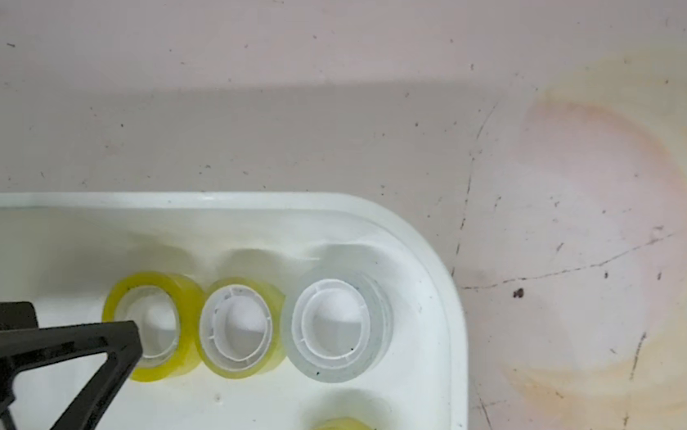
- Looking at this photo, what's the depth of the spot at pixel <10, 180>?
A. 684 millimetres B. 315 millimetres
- B. 315 millimetres
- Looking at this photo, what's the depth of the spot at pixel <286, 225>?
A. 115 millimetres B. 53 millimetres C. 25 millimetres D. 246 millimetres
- D. 246 millimetres
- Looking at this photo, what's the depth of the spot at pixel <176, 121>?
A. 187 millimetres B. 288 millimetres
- B. 288 millimetres
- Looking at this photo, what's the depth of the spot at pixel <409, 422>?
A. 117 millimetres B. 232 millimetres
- B. 232 millimetres
